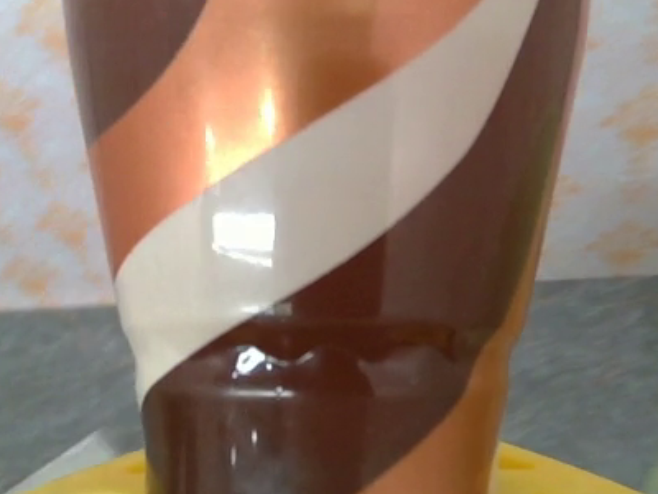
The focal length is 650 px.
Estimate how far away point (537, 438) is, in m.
0.465
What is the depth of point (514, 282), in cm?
6.3
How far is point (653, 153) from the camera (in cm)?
49.1
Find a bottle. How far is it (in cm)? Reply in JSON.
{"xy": [326, 25], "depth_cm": 5.3}
